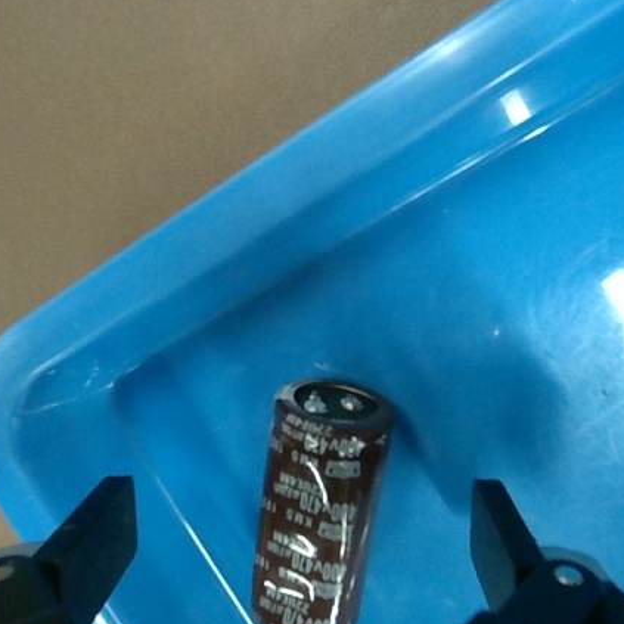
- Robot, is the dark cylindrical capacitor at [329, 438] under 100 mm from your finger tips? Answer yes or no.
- Yes
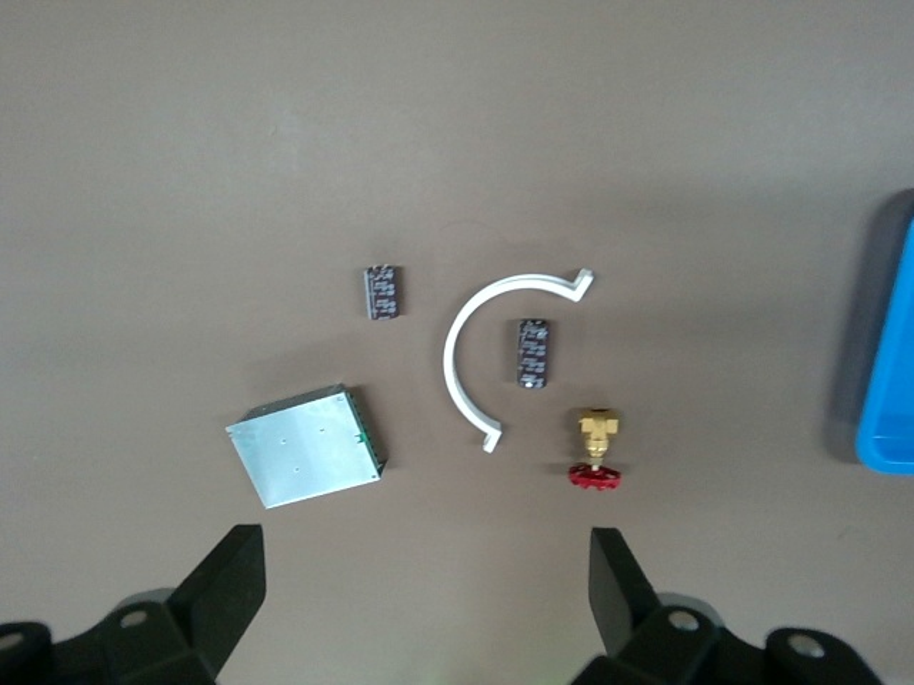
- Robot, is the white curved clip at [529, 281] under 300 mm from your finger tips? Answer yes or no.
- No
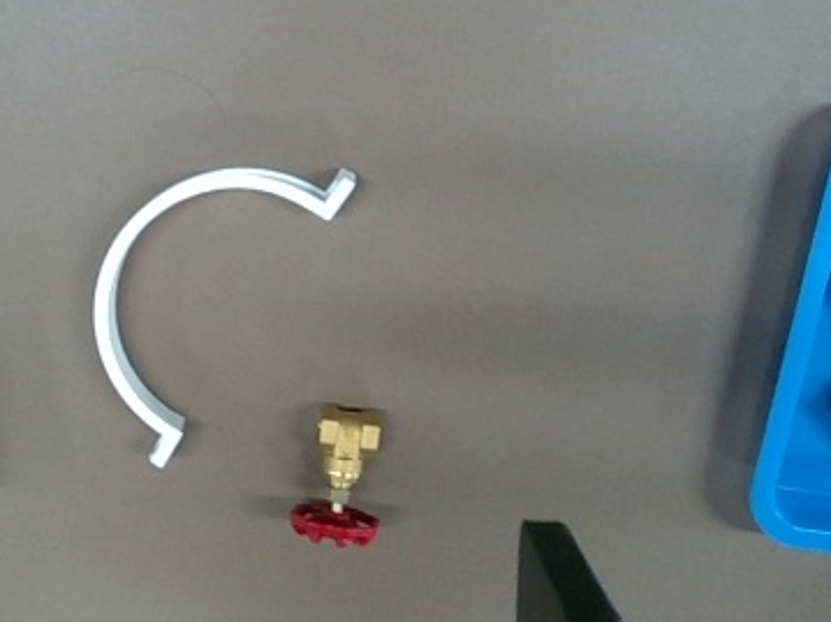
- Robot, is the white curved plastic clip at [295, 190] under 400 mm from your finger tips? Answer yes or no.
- Yes
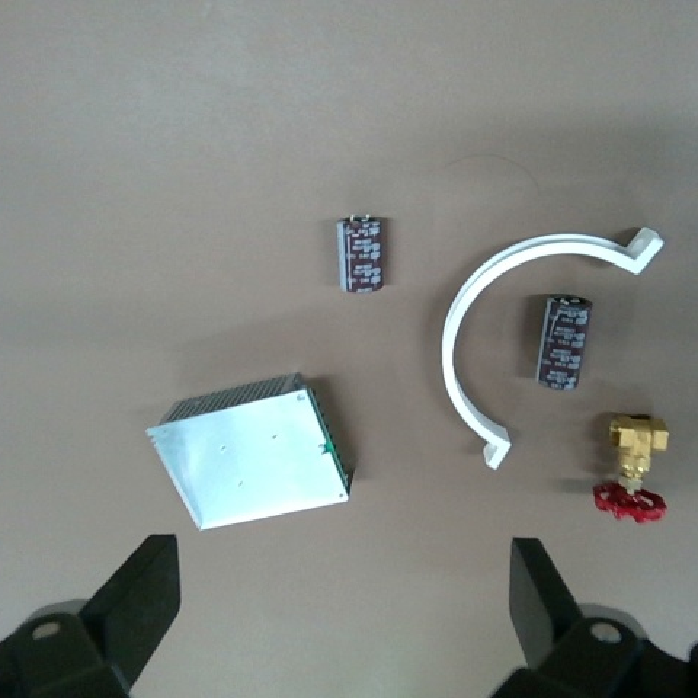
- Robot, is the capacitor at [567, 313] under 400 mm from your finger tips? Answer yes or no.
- Yes
